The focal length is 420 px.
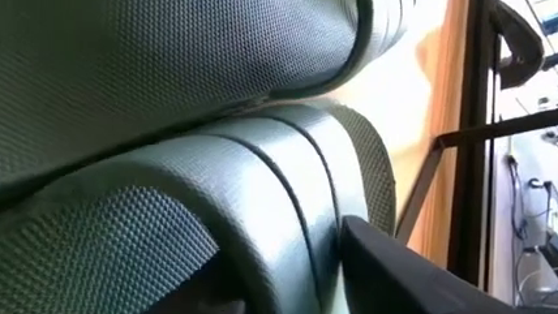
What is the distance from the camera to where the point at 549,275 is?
2.94 meters

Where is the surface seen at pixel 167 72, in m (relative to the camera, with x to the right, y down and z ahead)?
(-0.031, -0.024, 0.118)

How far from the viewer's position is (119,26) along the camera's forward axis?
0.361ft

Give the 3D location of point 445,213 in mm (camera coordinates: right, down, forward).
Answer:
(108, 37, 278)

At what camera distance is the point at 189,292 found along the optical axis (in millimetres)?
66

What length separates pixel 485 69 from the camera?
13.30 inches

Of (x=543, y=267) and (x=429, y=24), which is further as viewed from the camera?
(x=543, y=267)

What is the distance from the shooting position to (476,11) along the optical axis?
0.37 meters

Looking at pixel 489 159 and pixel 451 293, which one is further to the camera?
pixel 489 159

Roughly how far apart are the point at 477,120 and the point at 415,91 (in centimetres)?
7.0

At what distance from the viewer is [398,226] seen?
0.24m

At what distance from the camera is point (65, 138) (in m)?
0.10

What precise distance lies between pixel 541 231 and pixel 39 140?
3486 millimetres

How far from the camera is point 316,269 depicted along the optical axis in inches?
3.66

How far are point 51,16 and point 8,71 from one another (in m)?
0.02

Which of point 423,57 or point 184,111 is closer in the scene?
point 184,111
